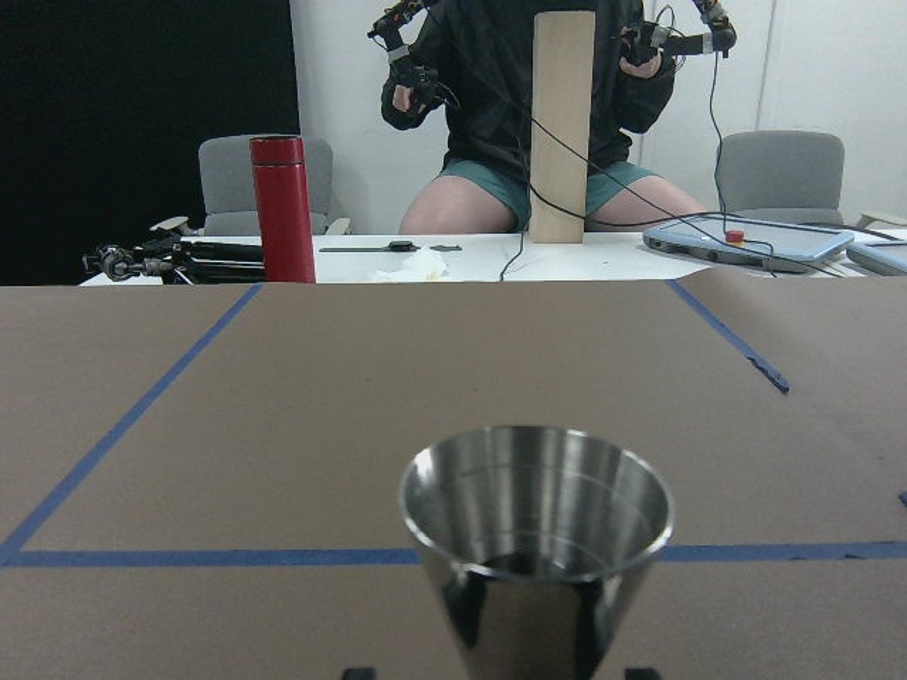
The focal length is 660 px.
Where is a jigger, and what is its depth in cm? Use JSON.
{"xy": [540, 524], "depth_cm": 19.1}
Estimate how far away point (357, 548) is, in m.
0.284
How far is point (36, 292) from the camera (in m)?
0.639
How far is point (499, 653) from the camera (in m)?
0.161
